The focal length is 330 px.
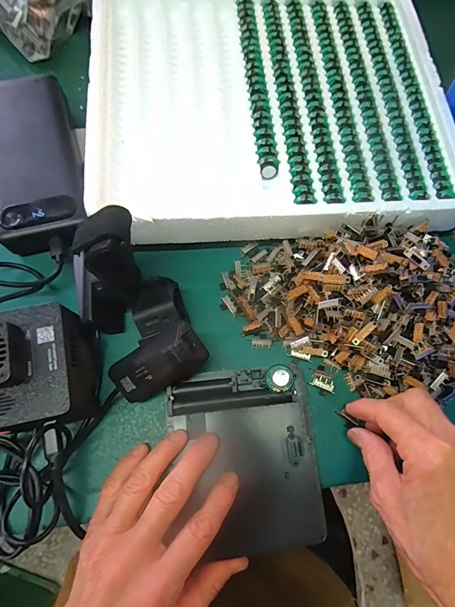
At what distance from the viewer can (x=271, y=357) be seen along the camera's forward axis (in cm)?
26.5

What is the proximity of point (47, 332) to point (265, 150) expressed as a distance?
22.5 centimetres

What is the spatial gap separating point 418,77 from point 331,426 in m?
0.35

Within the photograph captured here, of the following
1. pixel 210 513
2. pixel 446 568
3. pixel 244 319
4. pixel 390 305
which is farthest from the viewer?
pixel 244 319

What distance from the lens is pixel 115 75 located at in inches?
13.89

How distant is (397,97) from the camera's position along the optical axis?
0.33m

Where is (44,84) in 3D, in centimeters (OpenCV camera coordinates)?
(-15.6, -18.6, 33.1)

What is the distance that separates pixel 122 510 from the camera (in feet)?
0.66

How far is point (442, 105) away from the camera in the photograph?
1.037 ft

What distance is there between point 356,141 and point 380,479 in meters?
0.28

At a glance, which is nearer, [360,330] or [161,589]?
[161,589]

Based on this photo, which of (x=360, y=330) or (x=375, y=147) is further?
(x=375, y=147)

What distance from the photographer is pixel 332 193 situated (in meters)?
0.28

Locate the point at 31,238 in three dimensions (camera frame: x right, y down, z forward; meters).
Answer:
(-0.152, -0.048, 0.284)

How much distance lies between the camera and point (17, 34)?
37.1cm

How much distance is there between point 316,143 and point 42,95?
23.9 centimetres

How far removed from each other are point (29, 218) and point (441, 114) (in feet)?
1.22

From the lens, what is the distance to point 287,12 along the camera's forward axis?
377 mm

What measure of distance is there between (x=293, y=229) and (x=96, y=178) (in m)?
0.16

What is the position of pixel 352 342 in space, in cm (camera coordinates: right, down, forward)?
(9.7, 3.1, 24.4)

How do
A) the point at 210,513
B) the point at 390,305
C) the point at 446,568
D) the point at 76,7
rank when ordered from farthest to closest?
1. the point at 76,7
2. the point at 390,305
3. the point at 210,513
4. the point at 446,568

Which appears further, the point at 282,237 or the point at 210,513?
the point at 282,237

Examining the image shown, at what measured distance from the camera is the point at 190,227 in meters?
0.27
